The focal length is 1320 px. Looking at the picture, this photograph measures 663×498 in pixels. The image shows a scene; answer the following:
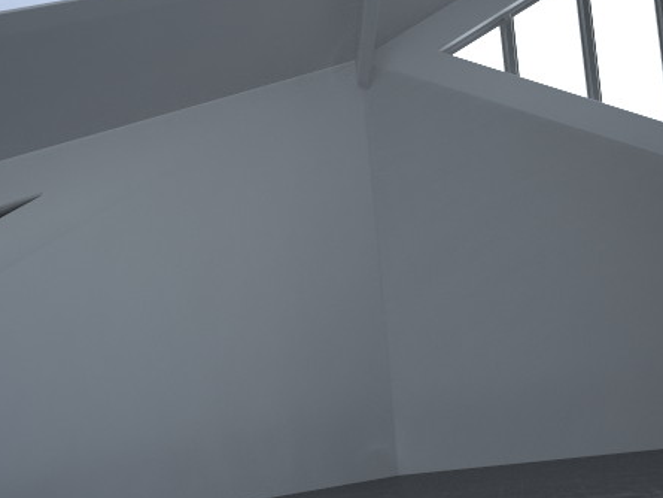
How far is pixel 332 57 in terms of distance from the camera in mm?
18648

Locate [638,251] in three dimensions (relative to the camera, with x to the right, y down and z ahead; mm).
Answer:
(4557, 31, 19586)

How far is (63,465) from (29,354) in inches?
49.3

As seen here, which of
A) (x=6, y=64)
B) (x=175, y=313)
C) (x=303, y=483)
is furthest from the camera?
(x=303, y=483)

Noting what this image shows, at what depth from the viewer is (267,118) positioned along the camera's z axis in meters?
17.5

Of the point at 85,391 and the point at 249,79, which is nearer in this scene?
the point at 85,391

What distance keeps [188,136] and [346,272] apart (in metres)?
3.28

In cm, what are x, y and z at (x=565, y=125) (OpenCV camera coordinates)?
(349, -184, 1965)

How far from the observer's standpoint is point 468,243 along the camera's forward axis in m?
19.2

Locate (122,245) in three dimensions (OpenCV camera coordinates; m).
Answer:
(-2.40, -0.05, 15.20)

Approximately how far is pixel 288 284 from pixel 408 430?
9.90ft

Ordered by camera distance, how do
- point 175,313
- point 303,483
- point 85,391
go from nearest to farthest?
1. point 85,391
2. point 175,313
3. point 303,483

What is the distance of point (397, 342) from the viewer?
18883mm

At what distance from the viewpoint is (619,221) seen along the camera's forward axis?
64.3ft

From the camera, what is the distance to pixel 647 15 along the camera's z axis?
20.7m

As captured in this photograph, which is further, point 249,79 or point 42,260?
point 249,79

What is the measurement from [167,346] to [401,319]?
14.7ft

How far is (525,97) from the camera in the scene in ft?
64.4

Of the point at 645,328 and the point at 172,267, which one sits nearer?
the point at 172,267

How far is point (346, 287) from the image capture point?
18.3 metres

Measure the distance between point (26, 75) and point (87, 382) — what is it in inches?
134

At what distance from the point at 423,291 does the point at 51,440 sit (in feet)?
22.1

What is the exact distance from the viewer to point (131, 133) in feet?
51.7
